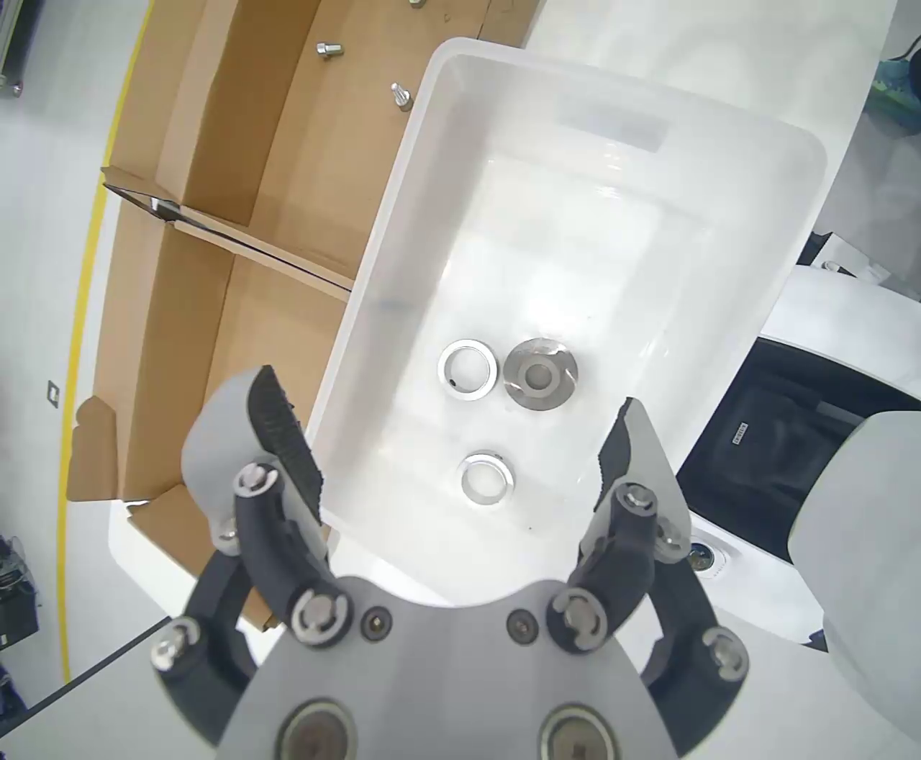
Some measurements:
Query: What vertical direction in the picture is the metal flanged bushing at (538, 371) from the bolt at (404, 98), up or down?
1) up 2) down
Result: 2
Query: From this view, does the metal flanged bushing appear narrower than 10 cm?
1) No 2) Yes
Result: 2
